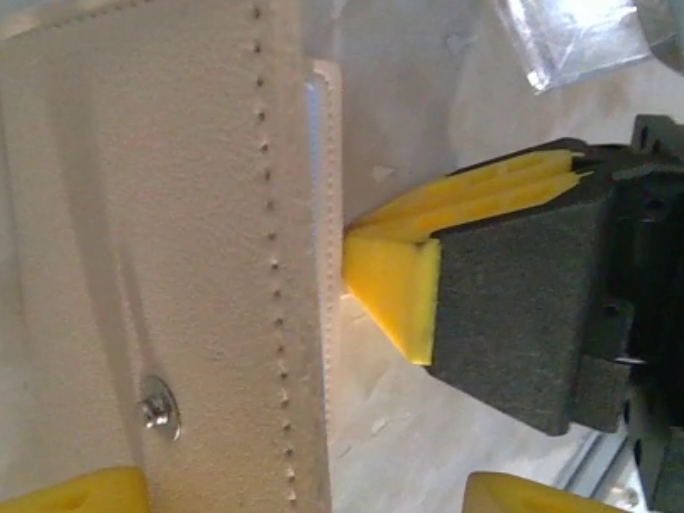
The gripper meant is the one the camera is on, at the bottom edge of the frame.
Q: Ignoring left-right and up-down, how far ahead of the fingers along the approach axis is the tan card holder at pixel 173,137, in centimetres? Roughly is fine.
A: 1 centimetre.
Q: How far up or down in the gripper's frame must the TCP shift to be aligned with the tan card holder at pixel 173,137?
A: Up 4.9 cm.
